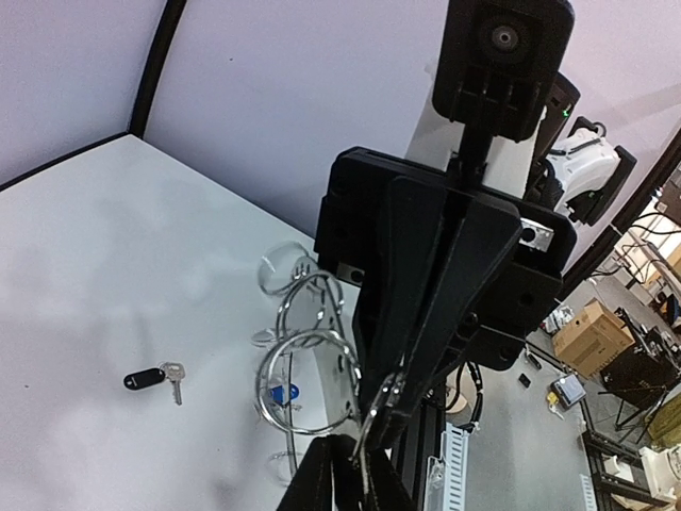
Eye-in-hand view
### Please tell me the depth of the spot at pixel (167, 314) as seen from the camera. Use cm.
Around 43.0 centimetres

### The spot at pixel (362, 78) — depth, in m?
Around 0.594 metres

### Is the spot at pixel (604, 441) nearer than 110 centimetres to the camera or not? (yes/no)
Yes

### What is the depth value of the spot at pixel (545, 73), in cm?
Around 8.3 centimetres

